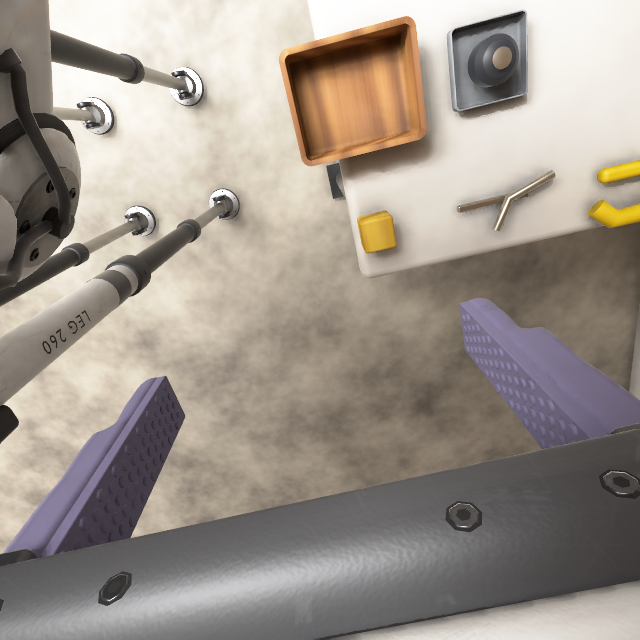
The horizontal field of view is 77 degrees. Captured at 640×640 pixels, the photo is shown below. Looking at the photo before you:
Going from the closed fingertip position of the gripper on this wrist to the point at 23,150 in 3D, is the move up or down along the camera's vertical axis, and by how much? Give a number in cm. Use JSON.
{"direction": "up", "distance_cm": 9.7}

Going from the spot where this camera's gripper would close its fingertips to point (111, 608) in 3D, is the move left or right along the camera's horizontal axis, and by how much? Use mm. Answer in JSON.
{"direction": "left", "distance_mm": 27}

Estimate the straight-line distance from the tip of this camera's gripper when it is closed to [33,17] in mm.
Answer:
190

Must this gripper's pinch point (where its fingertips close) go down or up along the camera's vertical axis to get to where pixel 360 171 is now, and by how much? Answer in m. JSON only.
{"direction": "up", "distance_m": 0.220}

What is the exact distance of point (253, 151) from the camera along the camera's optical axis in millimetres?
1238

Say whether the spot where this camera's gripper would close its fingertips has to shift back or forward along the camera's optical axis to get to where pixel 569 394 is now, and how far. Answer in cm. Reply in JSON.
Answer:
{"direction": "back", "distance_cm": 6.4}

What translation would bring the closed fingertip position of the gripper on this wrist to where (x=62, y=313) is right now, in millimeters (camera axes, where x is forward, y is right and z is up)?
(288, -279, 23)

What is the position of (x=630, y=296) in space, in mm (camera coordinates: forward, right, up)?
(1482, 1143, 86)

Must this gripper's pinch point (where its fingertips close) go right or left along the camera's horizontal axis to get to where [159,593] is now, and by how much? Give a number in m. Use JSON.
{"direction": "left", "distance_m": 0.020}

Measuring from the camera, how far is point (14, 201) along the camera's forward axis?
0.195 m

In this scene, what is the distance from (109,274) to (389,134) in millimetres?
423

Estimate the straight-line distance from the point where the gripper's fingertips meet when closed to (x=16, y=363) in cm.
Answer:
34.2

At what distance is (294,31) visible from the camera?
3.651ft

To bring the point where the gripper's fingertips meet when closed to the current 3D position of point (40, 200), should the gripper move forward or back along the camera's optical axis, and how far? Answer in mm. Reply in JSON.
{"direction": "forward", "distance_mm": 60}

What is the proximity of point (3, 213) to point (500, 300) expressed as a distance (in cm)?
152.6

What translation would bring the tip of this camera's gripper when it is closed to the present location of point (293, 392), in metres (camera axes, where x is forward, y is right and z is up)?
(1.466, -0.105, -0.275)

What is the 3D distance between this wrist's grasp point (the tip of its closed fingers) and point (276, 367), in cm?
143.5

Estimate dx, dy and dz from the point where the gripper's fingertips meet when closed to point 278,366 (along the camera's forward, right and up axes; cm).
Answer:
(141.3, -16.0, -16.5)

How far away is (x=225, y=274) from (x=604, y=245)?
1.320m

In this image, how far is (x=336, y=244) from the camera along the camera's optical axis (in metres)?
1.368
